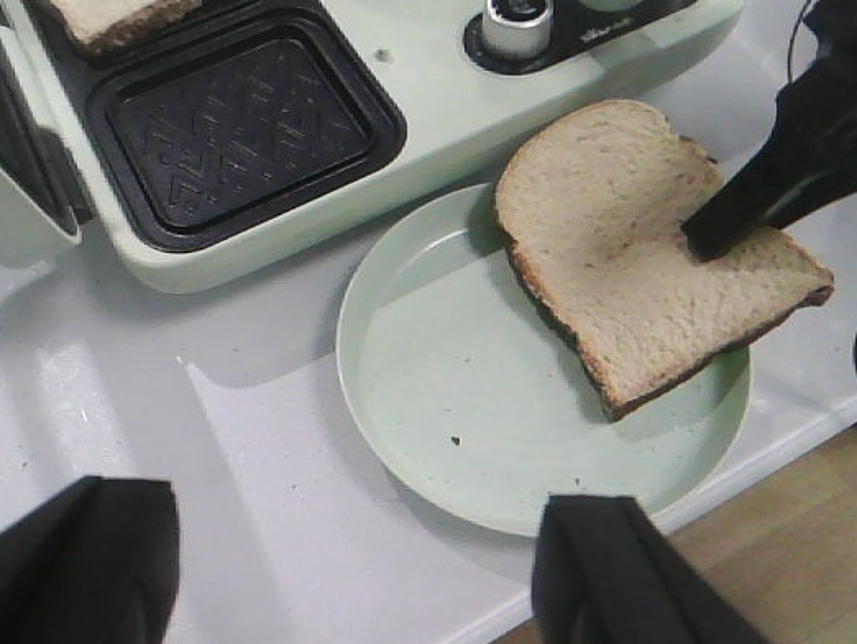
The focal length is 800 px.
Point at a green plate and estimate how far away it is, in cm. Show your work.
Position in the image: (467, 393)
Opposite edges: (355, 275), (689, 491)
Span in the image = √((689 − 355)² + (491 − 275)²) = 398 px
Real span ≈ 17.7 cm
Depth = focal length × real span / span in the image = 800 × 17.7 / 398 = 35.6 cm
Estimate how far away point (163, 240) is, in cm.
35.8
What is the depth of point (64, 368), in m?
0.398
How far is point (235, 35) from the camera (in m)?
0.420
